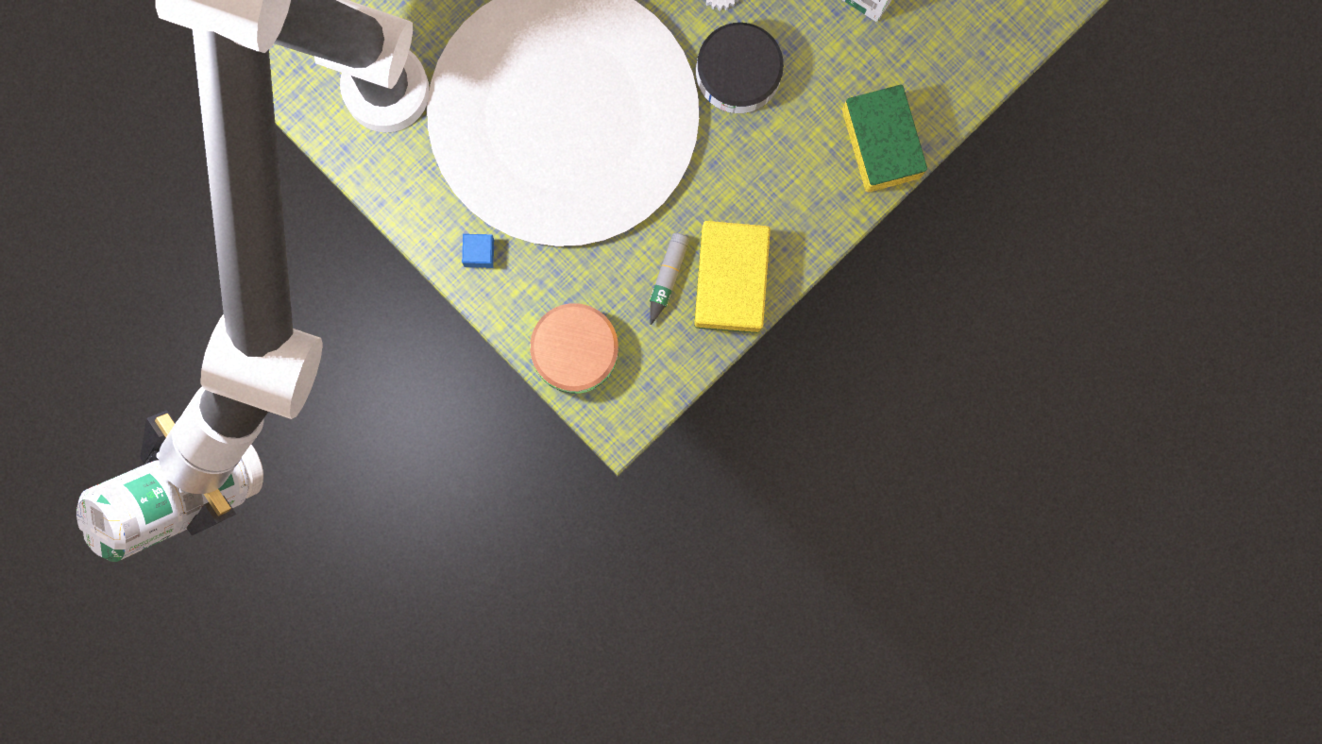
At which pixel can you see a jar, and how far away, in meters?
(152, 507), 1.409 meters

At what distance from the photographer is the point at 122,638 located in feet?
7.545

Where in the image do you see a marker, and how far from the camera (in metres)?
(668, 275), 1.723 metres

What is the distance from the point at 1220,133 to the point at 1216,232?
138mm

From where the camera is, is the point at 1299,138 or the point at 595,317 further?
the point at 1299,138

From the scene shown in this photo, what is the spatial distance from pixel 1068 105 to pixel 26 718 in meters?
1.604

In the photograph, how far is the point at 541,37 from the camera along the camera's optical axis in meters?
1.759

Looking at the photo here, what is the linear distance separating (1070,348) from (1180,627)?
396 mm

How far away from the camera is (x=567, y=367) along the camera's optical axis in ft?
5.556

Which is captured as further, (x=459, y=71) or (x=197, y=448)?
(x=459, y=71)

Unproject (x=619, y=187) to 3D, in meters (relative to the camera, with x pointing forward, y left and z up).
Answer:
(1.741, 0.040, 0.182)

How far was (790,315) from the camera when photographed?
2.371 meters

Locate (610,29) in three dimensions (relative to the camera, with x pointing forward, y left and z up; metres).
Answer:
(1.757, 0.050, 0.340)

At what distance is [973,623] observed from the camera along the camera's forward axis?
2332 millimetres

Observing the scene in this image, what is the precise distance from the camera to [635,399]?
1.727 metres

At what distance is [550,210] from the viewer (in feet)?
5.693

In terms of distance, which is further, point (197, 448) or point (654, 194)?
point (654, 194)

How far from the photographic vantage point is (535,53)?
5.769ft

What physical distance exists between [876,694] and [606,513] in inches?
16.81
